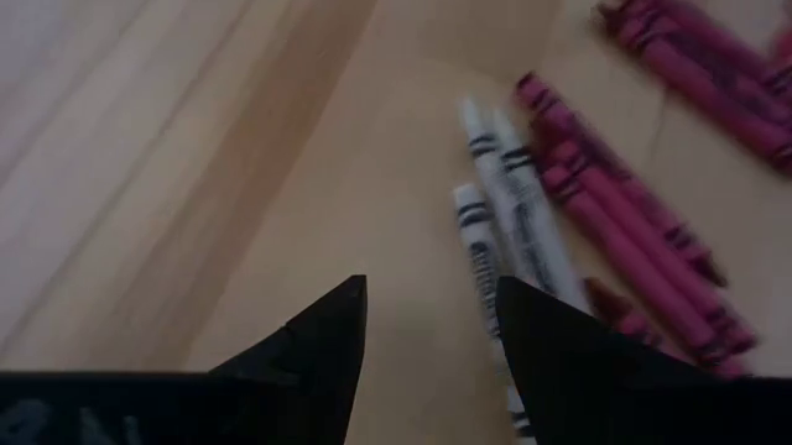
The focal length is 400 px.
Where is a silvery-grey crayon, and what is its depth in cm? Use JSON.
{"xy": [474, 216], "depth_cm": 12.9}
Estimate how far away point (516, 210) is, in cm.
12.7
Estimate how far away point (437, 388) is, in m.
0.116
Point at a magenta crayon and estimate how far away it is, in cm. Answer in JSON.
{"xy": [564, 153], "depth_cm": 13.1}
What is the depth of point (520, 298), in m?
0.090
